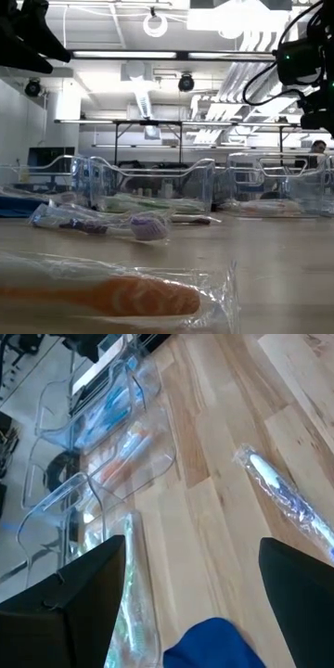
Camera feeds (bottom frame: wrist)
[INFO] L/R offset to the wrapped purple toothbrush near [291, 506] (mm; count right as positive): 117
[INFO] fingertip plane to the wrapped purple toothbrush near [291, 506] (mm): 195
